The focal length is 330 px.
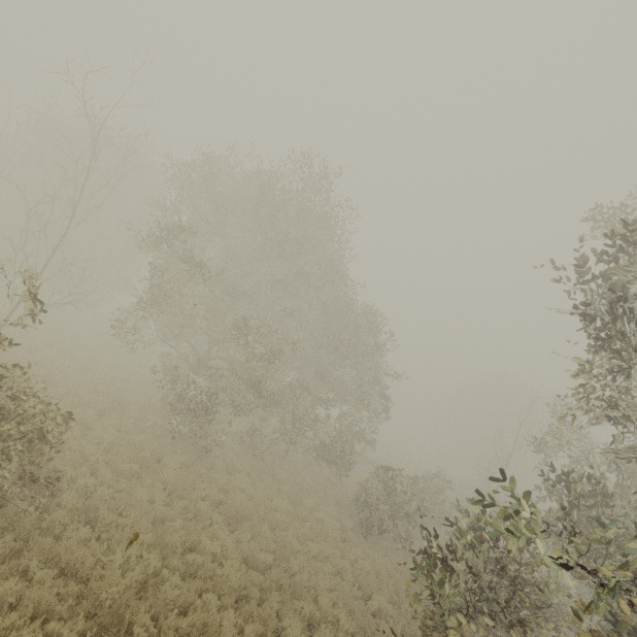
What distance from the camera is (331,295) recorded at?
18.9 m

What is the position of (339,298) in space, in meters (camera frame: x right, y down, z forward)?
(1.19, -1.15, 18.82)

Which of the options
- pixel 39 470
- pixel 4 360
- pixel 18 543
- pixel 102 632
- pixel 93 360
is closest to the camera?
pixel 102 632

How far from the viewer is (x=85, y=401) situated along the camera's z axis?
48.9ft

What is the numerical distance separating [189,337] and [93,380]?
6684 millimetres

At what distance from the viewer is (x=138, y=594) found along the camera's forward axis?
26.3 feet

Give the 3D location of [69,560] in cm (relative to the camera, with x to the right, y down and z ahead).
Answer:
(-564, 547, 745)

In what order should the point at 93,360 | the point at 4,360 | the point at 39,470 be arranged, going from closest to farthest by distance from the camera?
the point at 39,470
the point at 4,360
the point at 93,360

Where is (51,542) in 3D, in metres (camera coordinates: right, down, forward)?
(-6.09, 5.10, 7.47)

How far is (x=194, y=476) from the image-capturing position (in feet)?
42.4

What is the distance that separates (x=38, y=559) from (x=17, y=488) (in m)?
2.01

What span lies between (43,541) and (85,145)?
30.4 meters

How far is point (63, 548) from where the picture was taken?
750cm

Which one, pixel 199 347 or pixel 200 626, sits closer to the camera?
pixel 200 626

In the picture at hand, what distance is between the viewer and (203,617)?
7.93m

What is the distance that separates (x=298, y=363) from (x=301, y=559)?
1163 centimetres

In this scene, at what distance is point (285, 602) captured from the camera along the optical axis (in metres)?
9.87

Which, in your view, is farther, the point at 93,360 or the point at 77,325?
the point at 77,325

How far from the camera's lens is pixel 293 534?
13.4 metres

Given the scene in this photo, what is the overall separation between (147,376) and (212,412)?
31.9 feet

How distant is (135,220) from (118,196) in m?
2.80

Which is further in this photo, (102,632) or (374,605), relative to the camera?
(374,605)
